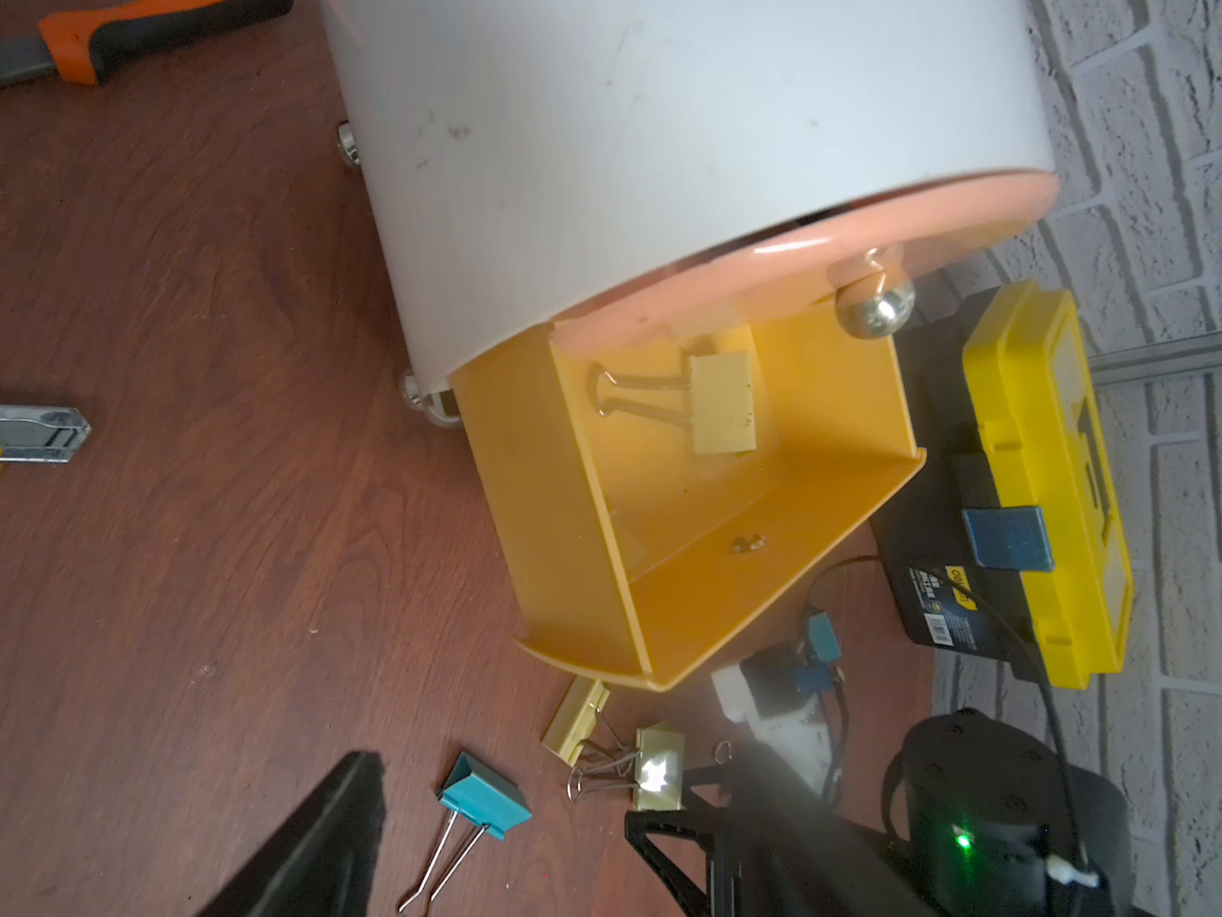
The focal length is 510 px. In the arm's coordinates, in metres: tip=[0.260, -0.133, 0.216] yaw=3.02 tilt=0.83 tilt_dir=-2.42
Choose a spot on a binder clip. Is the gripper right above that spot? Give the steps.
Binder clip: pixel (478, 794)
Going straight down, the gripper lands at: (325, 615)
Offset right in the picture ≈ 0.082 m
Offset up in the picture ≈ -0.098 m
Picture right, in the arm's axes = (cos(yaw), sin(yaw)) = (cos(3.02), sin(3.02)) = (-0.993, 0.121)
Picture up, in the arm's axes = (-sin(yaw), cos(yaw)) = (-0.121, -0.993)
Move = offset right × picture right + offset up × picture up = 0.082 × (-0.993, 0.121) + (-0.098) × (-0.121, -0.993) = (-0.070, 0.107) m
Target = tip + move = (0.260, -0.133) + (-0.070, 0.107) = (0.190, -0.026) m
Distance to move = √((-0.070)² + 0.107²) = 0.128 m
Lined up (within 0.02 m)? 0.128 ≥ 0.02, so no
